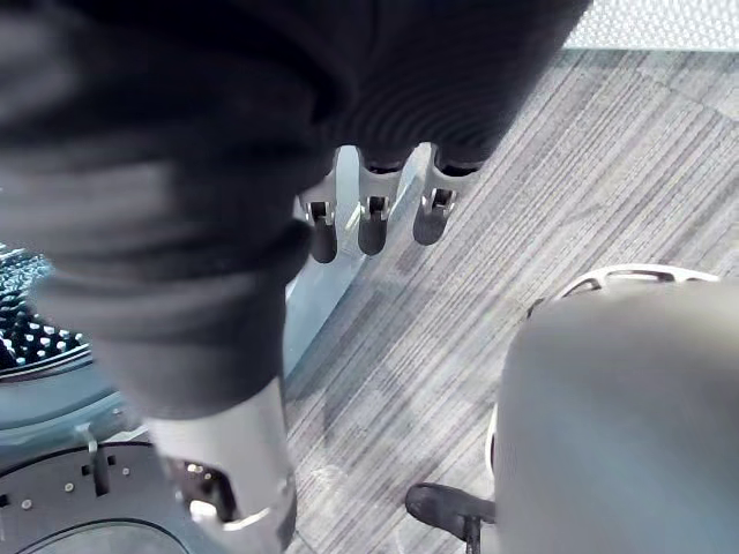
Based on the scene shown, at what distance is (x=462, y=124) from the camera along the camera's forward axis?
76 millimetres

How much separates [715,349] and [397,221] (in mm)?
503

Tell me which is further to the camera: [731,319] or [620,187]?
[620,187]

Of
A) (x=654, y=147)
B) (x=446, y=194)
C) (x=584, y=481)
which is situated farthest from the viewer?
(x=654, y=147)

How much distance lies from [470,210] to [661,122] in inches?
11.36

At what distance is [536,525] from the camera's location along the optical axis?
128 millimetres

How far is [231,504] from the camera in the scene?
0.202 feet

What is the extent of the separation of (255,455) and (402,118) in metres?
0.07

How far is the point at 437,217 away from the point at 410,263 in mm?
468

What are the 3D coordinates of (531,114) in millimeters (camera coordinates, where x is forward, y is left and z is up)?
(567, -281, 288)

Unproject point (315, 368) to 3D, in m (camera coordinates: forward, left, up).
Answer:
(0.694, 0.088, -0.156)

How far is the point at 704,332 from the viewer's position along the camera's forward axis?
0.13 meters

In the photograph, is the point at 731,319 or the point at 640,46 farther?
the point at 640,46

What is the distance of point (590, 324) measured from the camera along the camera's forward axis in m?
0.17

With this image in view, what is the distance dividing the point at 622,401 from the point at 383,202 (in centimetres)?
11.8

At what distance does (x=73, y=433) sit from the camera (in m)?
0.33

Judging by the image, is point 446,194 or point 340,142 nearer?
point 340,142

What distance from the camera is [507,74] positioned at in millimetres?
63

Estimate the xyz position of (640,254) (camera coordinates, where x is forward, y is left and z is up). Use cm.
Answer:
(50.3, -40.8, 5.3)

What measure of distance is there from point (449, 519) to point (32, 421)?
56.3 cm

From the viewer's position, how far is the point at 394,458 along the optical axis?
628mm

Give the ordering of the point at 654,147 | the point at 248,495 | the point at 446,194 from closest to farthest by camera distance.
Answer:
the point at 248,495
the point at 446,194
the point at 654,147

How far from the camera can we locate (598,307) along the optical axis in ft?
0.61
